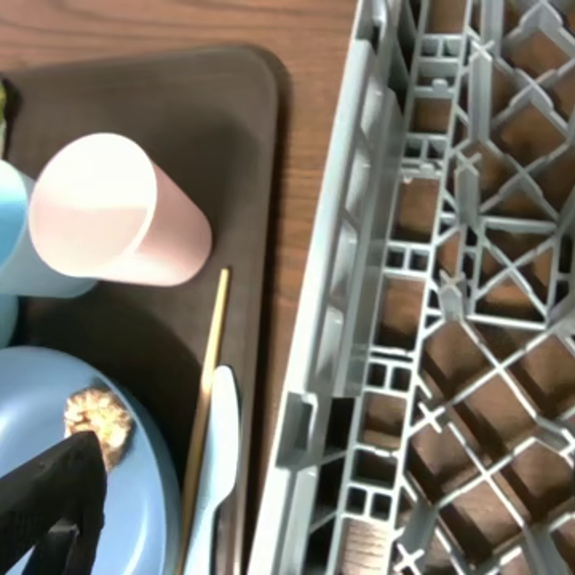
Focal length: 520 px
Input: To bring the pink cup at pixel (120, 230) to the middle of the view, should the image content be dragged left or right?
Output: right
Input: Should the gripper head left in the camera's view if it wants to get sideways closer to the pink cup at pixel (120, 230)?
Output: yes
